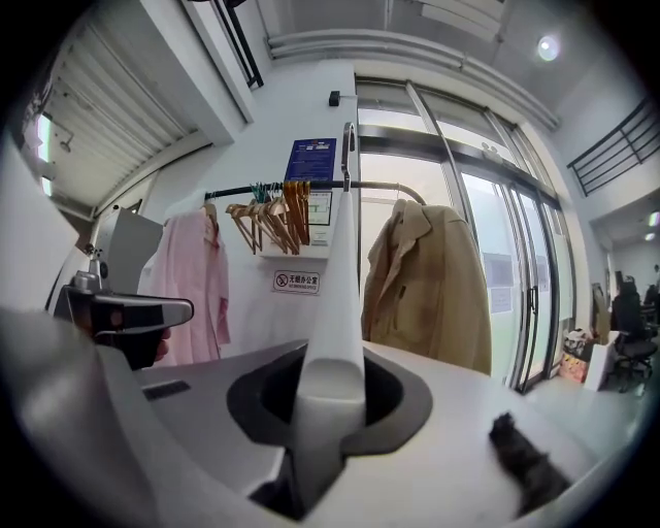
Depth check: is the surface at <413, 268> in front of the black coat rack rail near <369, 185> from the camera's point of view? yes
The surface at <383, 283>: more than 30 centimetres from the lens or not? yes
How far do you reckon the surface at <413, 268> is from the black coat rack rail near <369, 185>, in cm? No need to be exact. Approximately 33 centimetres.
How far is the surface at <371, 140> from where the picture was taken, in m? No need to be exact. Maybe 1.23 metres.
